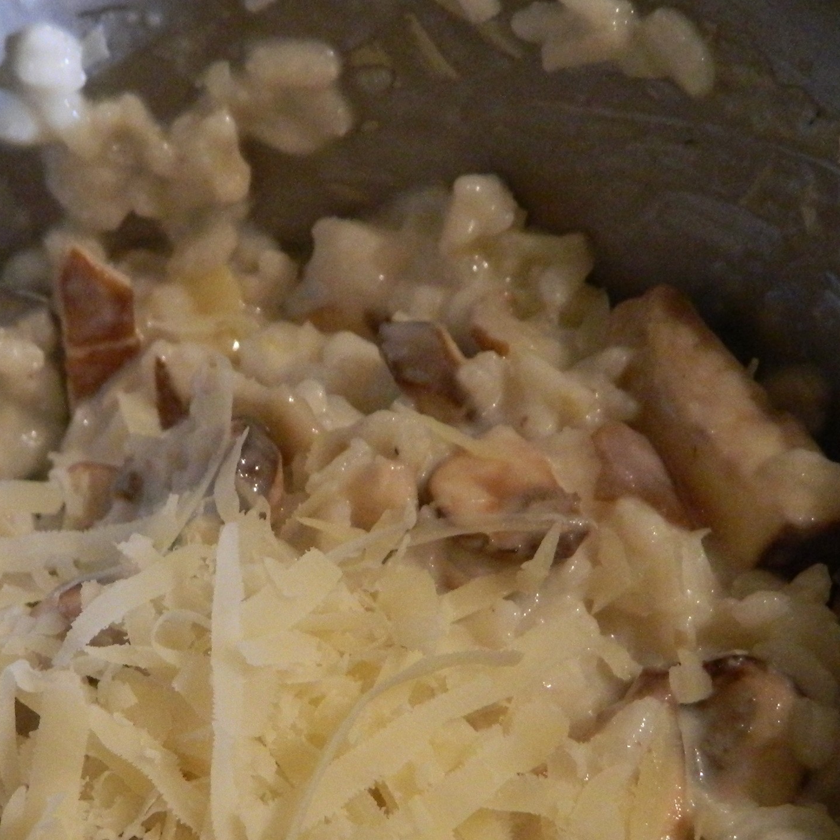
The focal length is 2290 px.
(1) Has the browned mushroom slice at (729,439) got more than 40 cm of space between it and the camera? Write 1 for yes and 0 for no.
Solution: 0
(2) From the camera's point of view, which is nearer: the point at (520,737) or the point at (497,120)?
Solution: The point at (520,737), it seems.
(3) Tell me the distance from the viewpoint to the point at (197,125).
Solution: It's roughly 28.0 cm from the lens.
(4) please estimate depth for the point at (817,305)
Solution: The depth is 26.0 cm.
